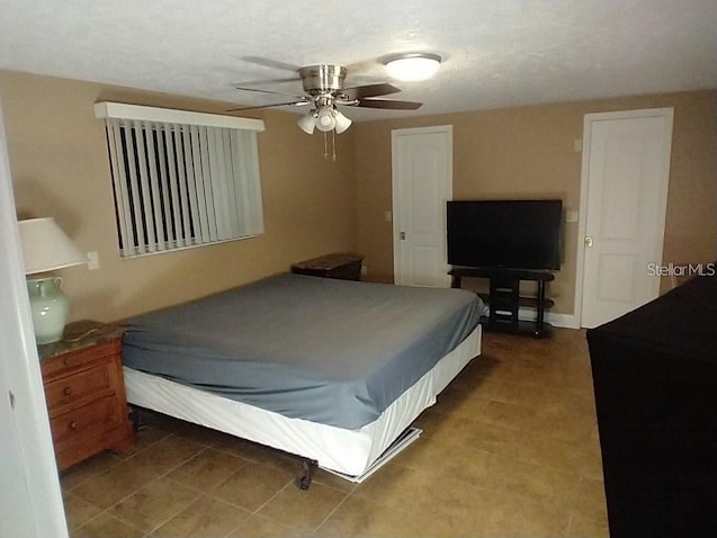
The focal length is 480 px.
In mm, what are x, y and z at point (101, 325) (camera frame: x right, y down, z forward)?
(-1642, 363, 3097)

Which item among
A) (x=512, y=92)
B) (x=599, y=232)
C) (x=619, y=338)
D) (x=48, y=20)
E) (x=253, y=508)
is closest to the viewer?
(x=619, y=338)

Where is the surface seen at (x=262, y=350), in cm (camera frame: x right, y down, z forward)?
(-53, 45, 270)

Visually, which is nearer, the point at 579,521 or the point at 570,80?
the point at 579,521

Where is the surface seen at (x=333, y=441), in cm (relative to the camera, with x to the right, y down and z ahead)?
(-12, 85, 238)

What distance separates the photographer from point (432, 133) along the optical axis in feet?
17.7

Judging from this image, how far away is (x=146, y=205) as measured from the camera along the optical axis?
11.7 feet

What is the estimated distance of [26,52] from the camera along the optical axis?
96.0 inches

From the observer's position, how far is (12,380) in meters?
0.89

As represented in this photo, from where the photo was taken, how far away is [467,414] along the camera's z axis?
328 cm

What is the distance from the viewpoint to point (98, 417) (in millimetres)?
2811

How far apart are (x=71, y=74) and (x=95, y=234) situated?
3.30 ft

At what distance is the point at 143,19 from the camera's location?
2.01 meters

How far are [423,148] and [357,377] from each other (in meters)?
3.75

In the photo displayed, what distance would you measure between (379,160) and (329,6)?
12.8 feet

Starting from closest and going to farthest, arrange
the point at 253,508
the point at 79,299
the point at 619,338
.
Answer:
the point at 619,338 < the point at 253,508 < the point at 79,299

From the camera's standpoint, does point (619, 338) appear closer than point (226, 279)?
Yes

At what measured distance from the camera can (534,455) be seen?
9.14 feet

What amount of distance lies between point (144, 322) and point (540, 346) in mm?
3420

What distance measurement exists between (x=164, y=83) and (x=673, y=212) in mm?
4400

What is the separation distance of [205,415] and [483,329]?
311cm

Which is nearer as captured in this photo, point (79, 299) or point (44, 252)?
point (44, 252)

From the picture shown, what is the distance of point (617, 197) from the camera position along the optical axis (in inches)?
183
